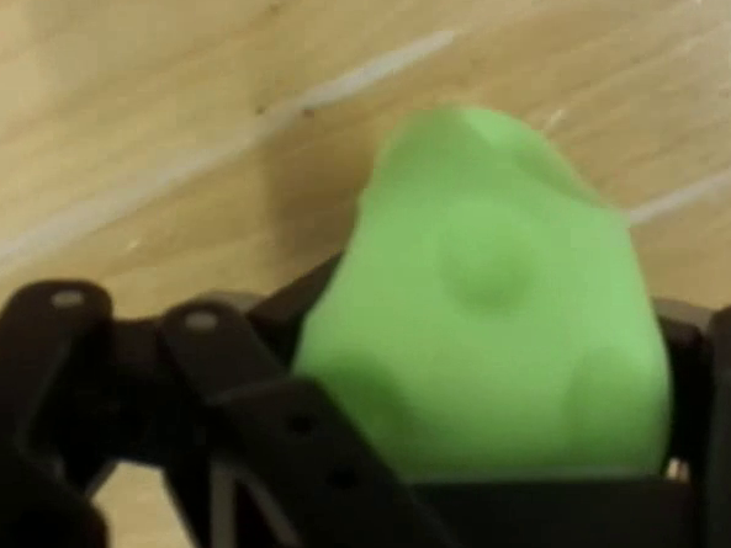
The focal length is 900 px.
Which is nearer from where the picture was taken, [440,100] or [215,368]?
[215,368]

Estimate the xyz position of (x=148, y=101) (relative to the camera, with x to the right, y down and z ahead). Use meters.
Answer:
(-0.042, -0.034, 0.170)

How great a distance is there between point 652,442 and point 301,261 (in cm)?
7.9

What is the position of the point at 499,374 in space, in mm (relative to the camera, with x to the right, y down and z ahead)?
(18, 14, 126)

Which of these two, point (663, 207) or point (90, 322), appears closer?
point (90, 322)

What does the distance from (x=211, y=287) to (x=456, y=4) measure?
0.242 feet

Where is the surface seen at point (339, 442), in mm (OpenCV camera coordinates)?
(-3, 18, 95)

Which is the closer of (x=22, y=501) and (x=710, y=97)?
(x=22, y=501)

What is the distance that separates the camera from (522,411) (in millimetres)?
124

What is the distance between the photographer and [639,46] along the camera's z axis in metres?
0.171

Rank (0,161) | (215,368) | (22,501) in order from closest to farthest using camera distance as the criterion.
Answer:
(22,501), (215,368), (0,161)

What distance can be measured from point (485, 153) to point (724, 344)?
0.150 ft

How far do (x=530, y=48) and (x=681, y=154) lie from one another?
0.117 ft

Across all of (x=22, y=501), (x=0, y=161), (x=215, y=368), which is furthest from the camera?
(x=0, y=161)

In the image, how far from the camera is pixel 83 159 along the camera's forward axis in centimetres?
17.3

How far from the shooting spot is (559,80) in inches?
6.81

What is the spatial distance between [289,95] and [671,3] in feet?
0.235

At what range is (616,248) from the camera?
141mm

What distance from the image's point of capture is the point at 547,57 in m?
0.172

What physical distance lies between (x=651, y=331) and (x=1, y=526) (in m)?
0.091

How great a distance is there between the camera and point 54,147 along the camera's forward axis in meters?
0.172

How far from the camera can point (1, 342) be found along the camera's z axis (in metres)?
0.117

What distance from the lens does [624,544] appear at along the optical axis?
0.095 meters
